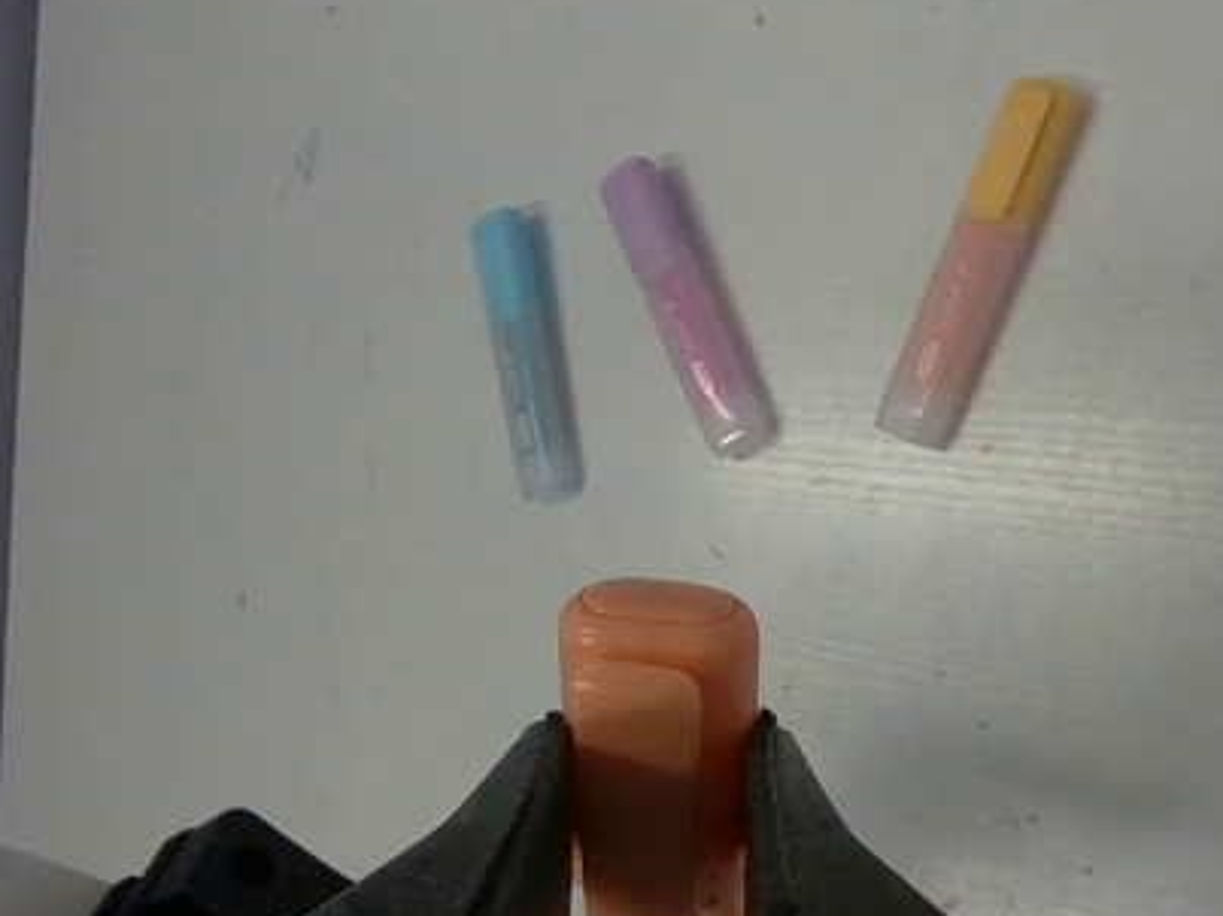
### In a photo editor, should I drag the yellow cap at pixel <1039, 113> right or left to bring it horizontally closer to the purple-capped pen at pixel <717, 377>?
left

### Which direction, left or right in the image, do you nudge the purple-capped pen at pixel <717, 377> to move it nearer the yellow cap at pixel <1039, 113>?
right

